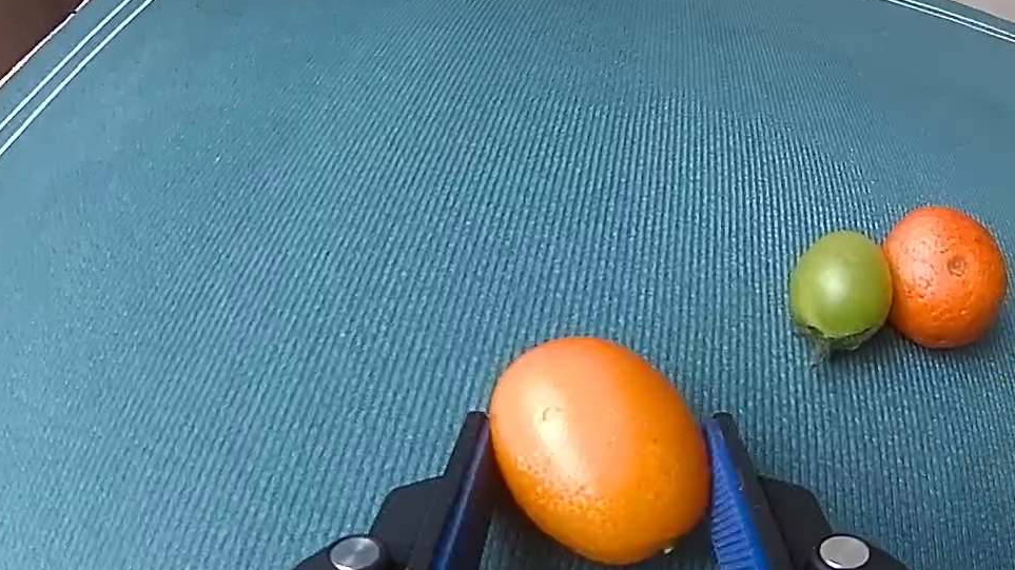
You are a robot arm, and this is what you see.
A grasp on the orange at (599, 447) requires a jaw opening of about 3.3cm.
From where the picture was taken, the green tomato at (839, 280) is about 15.2cm away.
